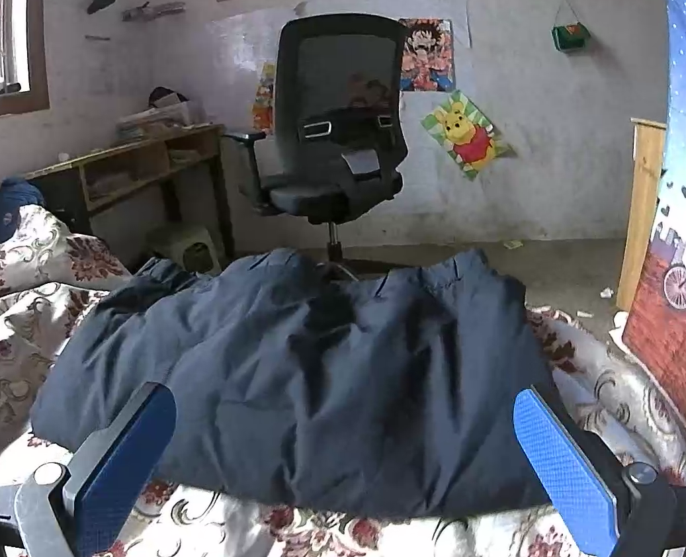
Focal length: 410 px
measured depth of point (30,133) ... 1.05 meters
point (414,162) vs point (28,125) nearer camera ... point (28,125)
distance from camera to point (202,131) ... 1.74 meters
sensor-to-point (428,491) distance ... 0.26 meters
